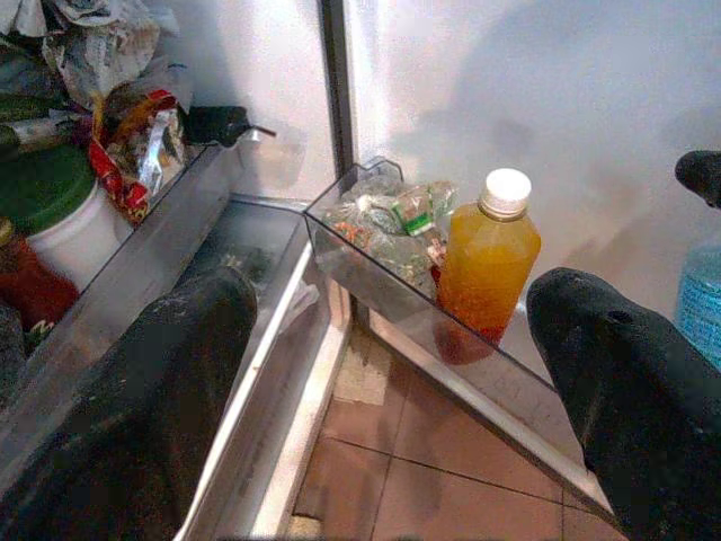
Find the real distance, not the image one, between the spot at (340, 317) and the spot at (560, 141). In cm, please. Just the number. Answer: 48.2
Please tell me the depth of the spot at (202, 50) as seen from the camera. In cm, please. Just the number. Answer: 45.1
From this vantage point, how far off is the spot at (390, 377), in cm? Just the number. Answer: 84.7
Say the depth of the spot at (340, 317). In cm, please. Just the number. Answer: 76.8
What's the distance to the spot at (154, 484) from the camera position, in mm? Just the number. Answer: 62
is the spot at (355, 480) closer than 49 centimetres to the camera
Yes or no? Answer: no
